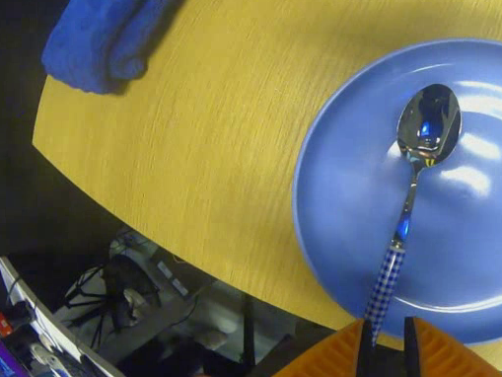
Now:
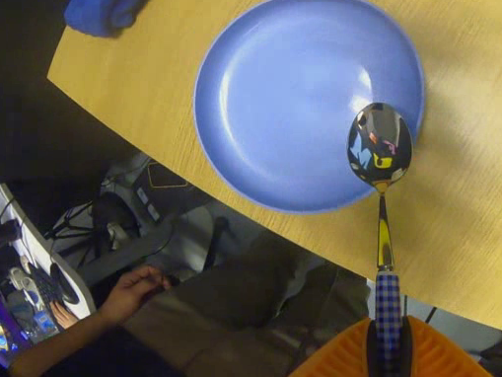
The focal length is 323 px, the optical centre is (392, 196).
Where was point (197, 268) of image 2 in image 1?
[230, 336]
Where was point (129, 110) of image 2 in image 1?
[159, 201]
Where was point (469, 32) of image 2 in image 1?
out of view
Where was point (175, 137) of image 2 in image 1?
[250, 247]
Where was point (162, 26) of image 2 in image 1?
[192, 73]
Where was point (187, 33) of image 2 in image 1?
[242, 85]
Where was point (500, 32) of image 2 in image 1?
out of view
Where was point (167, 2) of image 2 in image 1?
[193, 36]
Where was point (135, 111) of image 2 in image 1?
[170, 203]
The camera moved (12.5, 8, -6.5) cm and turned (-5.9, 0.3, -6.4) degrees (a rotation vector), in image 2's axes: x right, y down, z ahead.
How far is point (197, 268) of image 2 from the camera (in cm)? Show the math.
In image 1: (230, 336)
Lens distortion: too large to triangulate
Depth by eye ≈ 116.6 cm
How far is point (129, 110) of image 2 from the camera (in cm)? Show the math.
In image 1: (159, 201)
Lens distortion: too large to triangulate
Depth by eye ≈ 28.0 cm
